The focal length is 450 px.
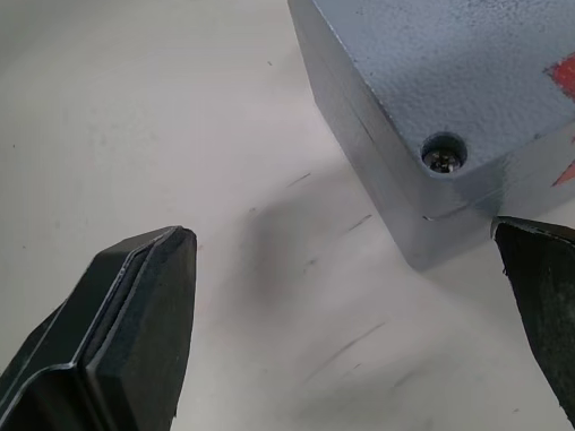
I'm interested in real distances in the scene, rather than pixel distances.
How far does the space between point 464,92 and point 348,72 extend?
0.075ft

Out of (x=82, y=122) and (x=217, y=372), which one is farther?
(x=82, y=122)

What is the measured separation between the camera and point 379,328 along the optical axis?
4.33 inches

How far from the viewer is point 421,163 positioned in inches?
2.75

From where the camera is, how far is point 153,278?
73mm

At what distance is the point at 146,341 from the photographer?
67 millimetres

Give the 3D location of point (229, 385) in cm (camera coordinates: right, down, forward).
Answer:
(-1.5, 4.3, 11.2)

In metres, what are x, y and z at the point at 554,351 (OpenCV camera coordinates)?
(0.049, 0.025, 0.078)

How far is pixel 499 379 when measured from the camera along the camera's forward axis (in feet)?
0.320

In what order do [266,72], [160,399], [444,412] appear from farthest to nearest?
[266,72], [444,412], [160,399]

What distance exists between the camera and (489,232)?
0.338ft

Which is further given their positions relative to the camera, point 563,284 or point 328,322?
point 328,322

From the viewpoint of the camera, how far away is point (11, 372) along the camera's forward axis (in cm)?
5.8

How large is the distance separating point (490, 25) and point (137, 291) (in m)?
0.076

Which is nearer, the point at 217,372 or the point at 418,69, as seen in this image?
the point at 418,69

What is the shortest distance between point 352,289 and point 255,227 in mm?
33

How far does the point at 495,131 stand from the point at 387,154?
0.067 feet

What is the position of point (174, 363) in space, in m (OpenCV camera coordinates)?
(-0.020, 0.026, 0.079)

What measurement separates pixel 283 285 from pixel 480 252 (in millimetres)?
52

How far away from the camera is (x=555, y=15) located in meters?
0.076

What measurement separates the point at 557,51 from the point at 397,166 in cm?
3.3

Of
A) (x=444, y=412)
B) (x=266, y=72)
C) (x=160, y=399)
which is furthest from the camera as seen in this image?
(x=266, y=72)

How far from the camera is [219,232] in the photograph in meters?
0.130
